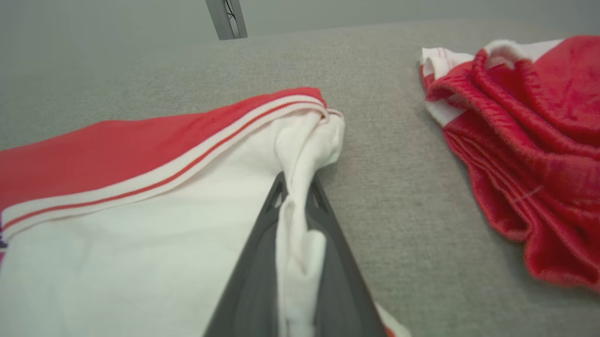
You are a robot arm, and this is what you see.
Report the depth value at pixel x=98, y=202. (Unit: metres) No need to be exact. 0.12
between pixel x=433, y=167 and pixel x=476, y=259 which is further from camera pixel x=433, y=167
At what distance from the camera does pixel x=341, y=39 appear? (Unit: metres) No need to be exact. 0.24
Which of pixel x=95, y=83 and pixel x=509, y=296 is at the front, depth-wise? pixel x=509, y=296
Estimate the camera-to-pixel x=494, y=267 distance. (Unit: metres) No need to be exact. 0.09
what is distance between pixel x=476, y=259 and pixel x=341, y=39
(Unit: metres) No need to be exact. 0.23
